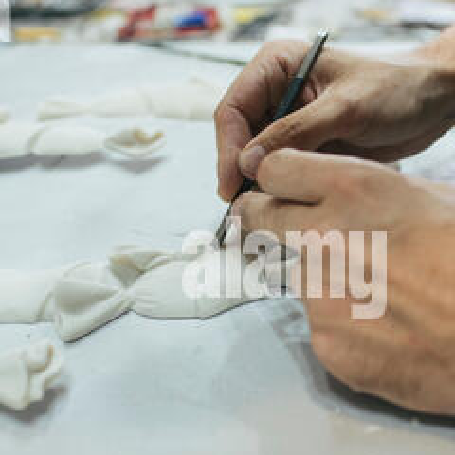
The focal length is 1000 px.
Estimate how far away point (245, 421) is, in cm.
49.7
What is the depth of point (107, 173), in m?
0.68
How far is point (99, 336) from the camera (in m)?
0.55
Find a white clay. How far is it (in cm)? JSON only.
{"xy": [143, 101], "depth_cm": 72.9}
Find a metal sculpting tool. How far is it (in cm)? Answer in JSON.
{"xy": [281, 114], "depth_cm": 60.1}
